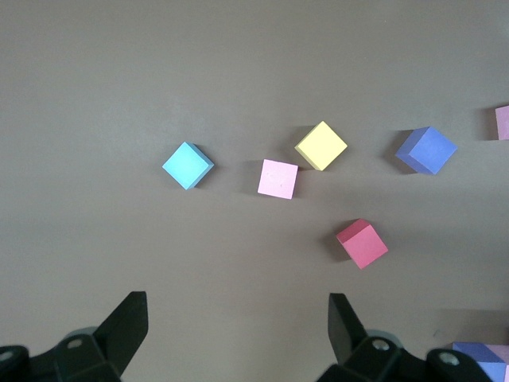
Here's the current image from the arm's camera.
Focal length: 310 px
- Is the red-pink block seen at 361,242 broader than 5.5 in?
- No.
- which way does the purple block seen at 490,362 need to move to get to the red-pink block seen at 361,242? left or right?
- Left.
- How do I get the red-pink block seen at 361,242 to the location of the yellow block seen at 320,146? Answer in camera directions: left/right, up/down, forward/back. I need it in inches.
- 3.0 in to the left, 6.5 in up, 0.8 in back.
